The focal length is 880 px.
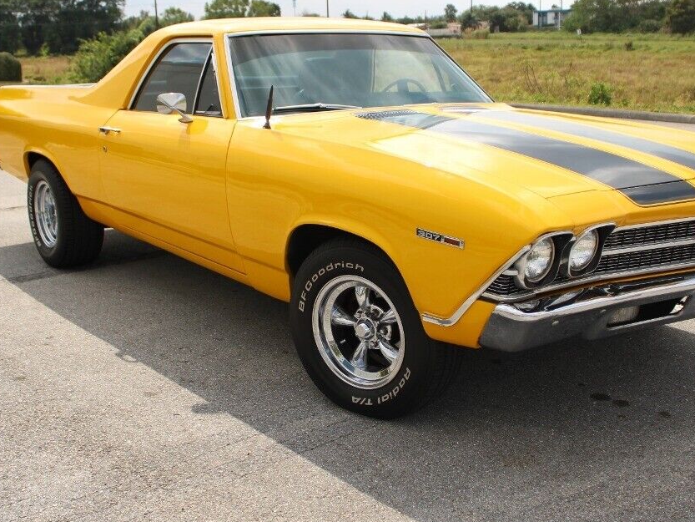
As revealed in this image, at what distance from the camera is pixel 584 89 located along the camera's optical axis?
69.1 feet

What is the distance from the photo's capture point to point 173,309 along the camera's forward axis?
5.27 meters

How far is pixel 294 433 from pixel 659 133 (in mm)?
2273

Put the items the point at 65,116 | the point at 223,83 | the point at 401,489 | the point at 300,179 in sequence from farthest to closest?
the point at 65,116 → the point at 223,83 → the point at 300,179 → the point at 401,489

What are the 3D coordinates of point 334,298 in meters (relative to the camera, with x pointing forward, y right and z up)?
(3.79, -0.05, -0.16)

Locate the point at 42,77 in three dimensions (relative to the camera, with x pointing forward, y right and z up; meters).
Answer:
(43.63, -15.02, 9.06)

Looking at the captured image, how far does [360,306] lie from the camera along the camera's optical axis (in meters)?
3.73

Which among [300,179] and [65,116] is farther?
[65,116]

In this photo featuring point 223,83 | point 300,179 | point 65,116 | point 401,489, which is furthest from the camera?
point 65,116

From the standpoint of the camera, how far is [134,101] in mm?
5231

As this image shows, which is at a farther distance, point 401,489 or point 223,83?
point 223,83

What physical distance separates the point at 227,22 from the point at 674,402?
10.2ft

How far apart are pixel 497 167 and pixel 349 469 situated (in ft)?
4.19

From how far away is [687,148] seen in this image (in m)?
3.95

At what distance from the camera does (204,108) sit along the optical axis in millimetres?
4659

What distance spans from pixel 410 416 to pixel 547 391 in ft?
2.33

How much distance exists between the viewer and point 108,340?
4.77m

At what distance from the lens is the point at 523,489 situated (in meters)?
3.15

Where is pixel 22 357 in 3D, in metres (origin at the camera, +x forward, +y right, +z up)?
(4.55, -1.67, -0.49)

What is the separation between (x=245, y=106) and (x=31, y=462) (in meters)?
1.96

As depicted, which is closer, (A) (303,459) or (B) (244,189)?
(A) (303,459)

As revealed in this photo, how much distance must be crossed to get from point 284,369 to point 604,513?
1.83 m

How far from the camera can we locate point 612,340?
182 inches
